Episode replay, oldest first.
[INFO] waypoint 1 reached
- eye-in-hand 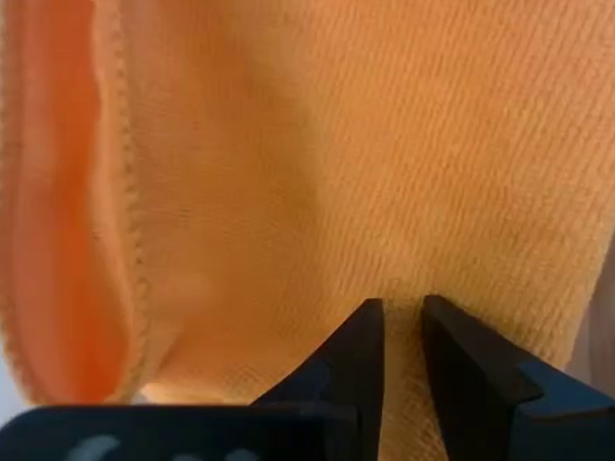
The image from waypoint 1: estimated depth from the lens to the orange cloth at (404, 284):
10.8cm
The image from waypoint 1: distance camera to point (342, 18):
12.5cm
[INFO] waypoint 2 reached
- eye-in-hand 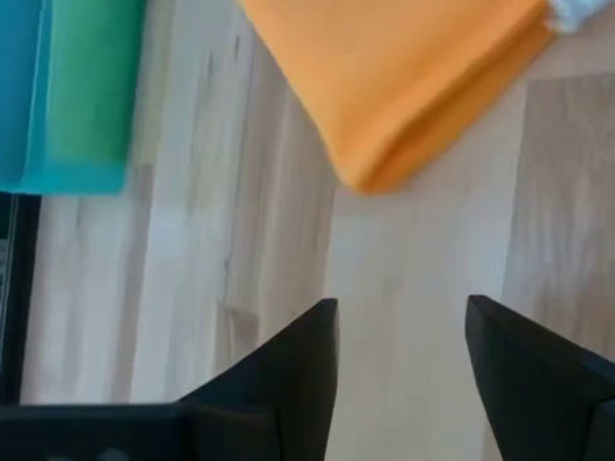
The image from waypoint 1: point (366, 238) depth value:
11.5cm
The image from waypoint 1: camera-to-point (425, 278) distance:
10.6cm
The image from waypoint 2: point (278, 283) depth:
23.9cm
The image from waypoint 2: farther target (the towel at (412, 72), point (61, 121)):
point (61, 121)
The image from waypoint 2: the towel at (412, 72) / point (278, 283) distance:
12.5cm
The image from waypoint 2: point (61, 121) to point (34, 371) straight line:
28.0cm
